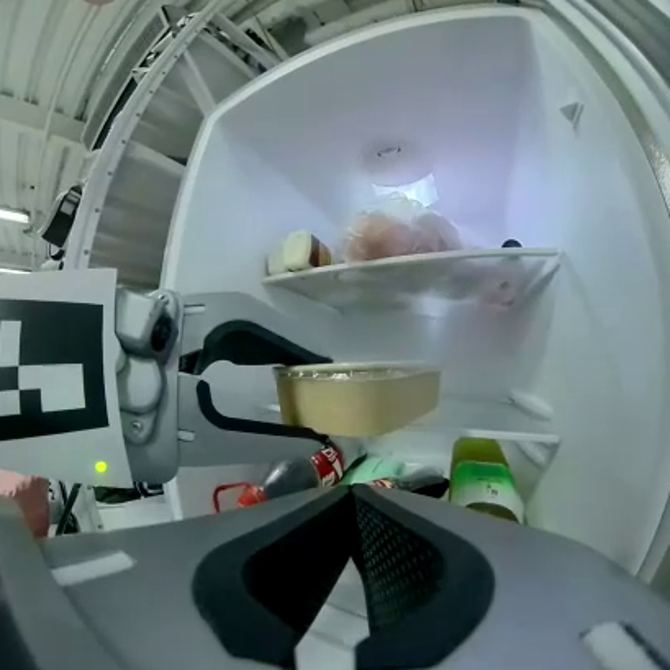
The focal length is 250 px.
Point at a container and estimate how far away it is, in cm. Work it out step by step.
Location: (357, 393)
Endpoints: (358, 364), (358, 436)
Size in the image = 436 - 364 = 72 px
Physical size ≈ 4.6 cm
Depth = focal length · physical size / size in the image = 250 · 4.6 / 72 = 16.0 cm
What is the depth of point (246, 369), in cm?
35.2
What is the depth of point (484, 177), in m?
0.345
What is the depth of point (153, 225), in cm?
46.7
